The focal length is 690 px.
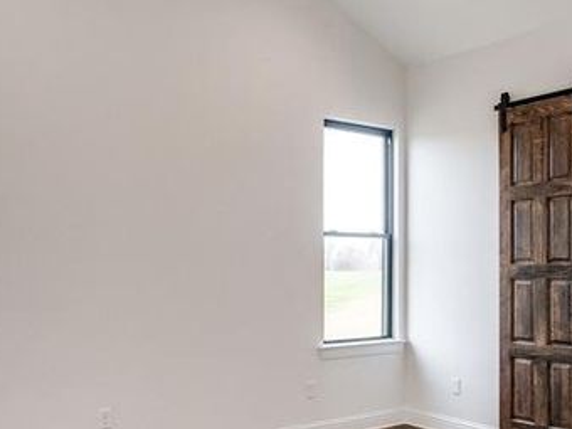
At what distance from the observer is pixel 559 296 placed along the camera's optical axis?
444 centimetres

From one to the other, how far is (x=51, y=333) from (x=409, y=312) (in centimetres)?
284

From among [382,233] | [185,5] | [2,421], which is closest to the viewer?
[2,421]

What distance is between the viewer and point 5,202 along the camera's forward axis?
4117 millimetres

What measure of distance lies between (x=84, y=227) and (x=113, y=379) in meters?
0.95

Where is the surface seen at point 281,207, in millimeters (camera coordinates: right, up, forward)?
(-6, 36, 5092)

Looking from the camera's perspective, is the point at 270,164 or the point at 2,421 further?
the point at 270,164

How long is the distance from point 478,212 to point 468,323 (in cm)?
86

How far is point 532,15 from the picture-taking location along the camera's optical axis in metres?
4.62

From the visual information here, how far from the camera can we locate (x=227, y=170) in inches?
192

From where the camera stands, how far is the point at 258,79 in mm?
5061

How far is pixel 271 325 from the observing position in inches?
196

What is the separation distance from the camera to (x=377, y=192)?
18.9 ft

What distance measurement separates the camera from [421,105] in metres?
5.68

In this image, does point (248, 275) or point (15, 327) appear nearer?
point (15, 327)

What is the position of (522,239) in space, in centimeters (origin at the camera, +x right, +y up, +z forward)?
(169, -18, 472)

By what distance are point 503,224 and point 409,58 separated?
169cm

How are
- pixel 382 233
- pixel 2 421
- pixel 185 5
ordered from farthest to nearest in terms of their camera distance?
pixel 382 233 > pixel 185 5 > pixel 2 421

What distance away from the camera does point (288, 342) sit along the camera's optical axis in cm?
505

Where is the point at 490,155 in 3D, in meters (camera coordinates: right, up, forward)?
(1.55, 0.43, 5.06)

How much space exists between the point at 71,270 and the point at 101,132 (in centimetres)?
86

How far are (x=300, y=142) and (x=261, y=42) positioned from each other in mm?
752

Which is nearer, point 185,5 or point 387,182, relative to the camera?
point 185,5
